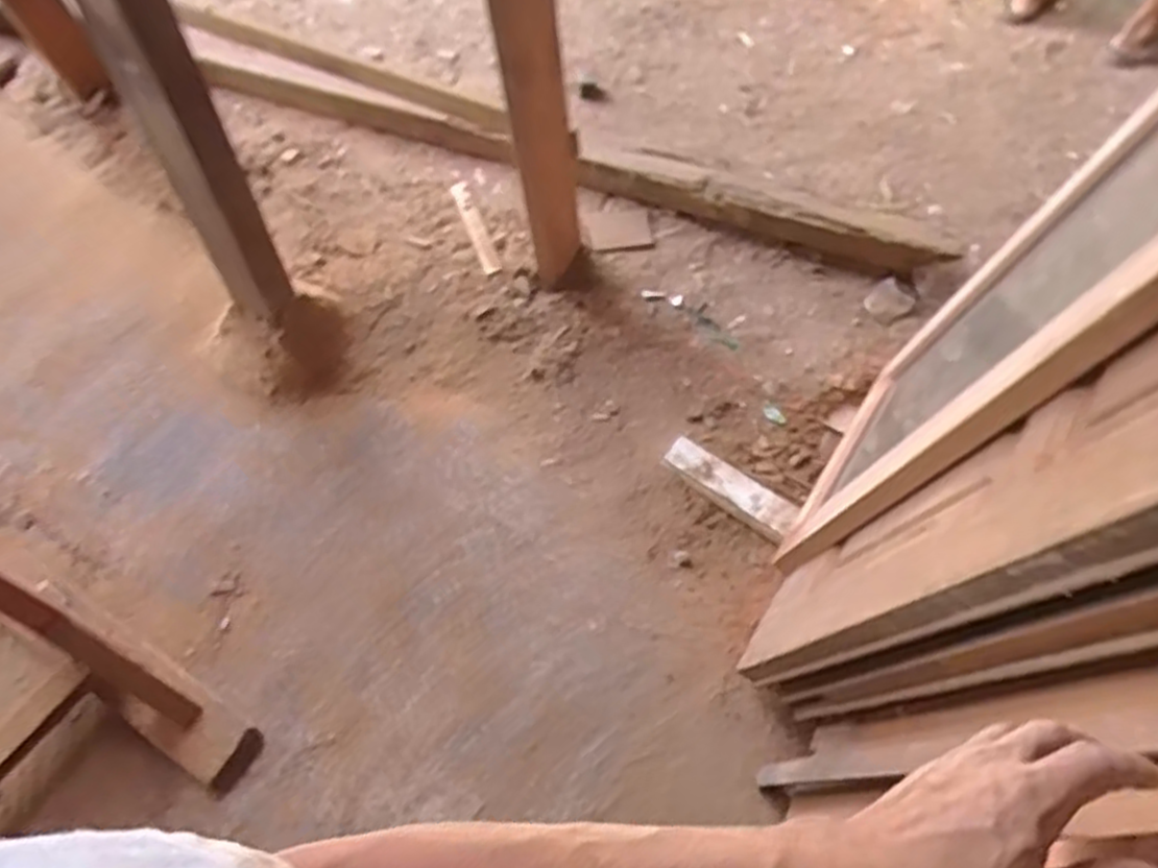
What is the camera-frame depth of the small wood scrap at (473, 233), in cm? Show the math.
Edge pixels: (457, 182), (495, 274)
Real size across the view ≈ 22.8 cm
Size in the image = sqrt((495 - 457)^2 + (274 - 182)^2) = 100 px
Focal length ≈ 820 px
Depth = focal length * real size / size in the image = 820 * 22.8 / 100 = 187.0 cm
